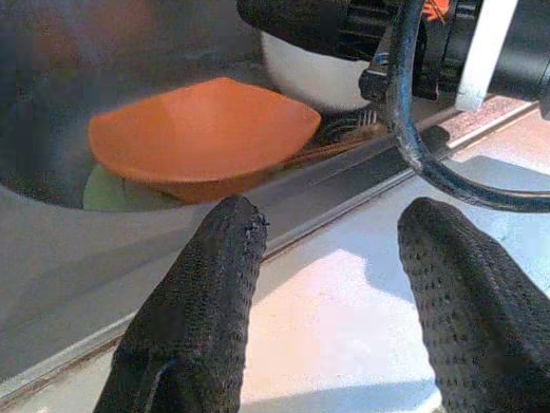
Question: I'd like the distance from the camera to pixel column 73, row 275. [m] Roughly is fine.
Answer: 0.15 metres

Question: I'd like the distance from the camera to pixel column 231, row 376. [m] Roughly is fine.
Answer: 0.07 metres

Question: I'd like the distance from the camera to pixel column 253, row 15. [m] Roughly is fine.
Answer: 0.19 metres

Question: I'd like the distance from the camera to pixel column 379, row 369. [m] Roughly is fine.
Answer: 0.14 metres

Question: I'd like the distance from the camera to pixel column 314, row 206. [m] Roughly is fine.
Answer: 0.18 metres

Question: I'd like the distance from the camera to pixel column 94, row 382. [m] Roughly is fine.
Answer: 0.13 metres

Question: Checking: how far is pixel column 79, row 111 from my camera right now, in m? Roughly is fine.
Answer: 0.43 metres

